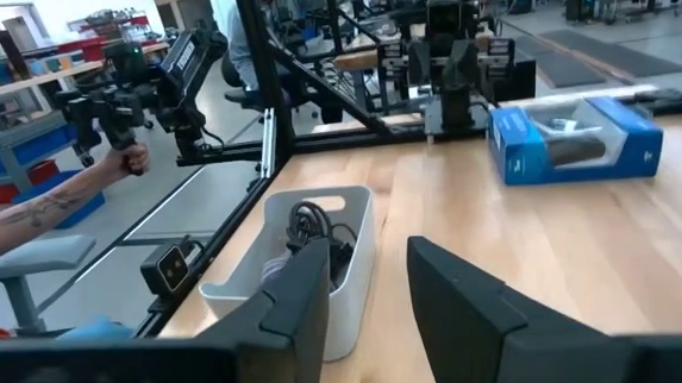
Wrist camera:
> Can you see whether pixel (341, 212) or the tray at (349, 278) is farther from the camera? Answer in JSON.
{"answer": "pixel (341, 212)"}
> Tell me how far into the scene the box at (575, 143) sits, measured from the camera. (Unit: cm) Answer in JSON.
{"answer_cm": 51.7}
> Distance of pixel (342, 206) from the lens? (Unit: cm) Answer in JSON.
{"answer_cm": 49.2}
